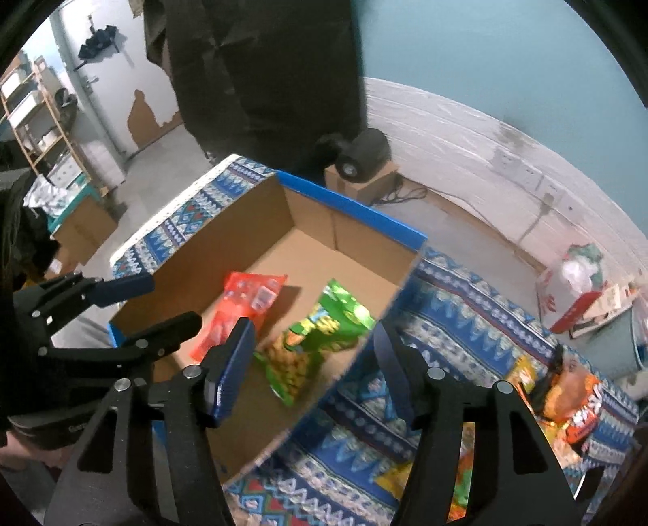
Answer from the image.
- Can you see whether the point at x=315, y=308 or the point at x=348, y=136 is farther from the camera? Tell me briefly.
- My answer is the point at x=348, y=136.
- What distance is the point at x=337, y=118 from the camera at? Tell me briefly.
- It's 30 in away.
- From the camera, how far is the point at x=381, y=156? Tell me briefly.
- I'd say 33 in.
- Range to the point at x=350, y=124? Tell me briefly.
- Looks like 32 in.
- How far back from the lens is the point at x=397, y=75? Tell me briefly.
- Roughly 24 in.
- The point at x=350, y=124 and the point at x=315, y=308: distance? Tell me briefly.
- About 31 in.
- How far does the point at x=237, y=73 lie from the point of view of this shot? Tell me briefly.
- Maybe 18 in.
